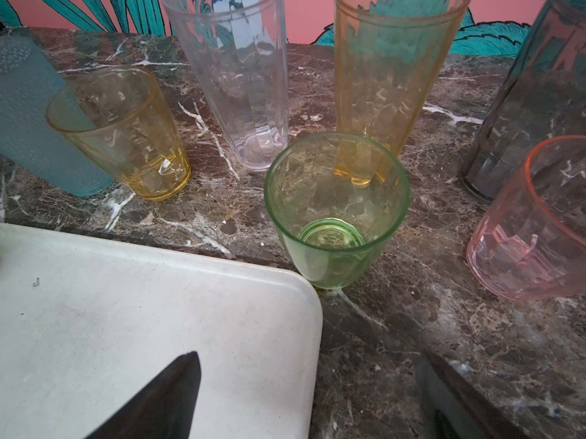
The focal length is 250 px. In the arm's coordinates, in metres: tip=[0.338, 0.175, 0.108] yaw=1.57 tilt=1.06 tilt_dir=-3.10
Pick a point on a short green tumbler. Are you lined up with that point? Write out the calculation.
Short green tumbler: at (337, 215)
Where the gripper would land if lowered vertically: (312, 382)
Gap right in the picture ≈ 0.026 m
Gap up in the picture ≈ 0.124 m
Picture right, in the arm's axes = (cos(yaw), sin(yaw)) = (cos(1.57), sin(1.57)) = (0.001, 1.000)
Picture up, in the arm's axes = (-sin(yaw), cos(yaw)) = (-1.000, 0.001)
Move = gap right · picture right + gap up · picture up = 0.026 · (0.001, 1.000) + 0.124 · (-1.000, 0.001) = (-0.124, 0.026) m
Goal = tip + move = (0.338, 0.175) + (-0.124, 0.026) = (0.214, 0.201) m
Length of the move = √((-0.124)² + 0.026²) = 0.127 m
Lined up (within 0.02 m)? 0.127 ≥ 0.02, so no
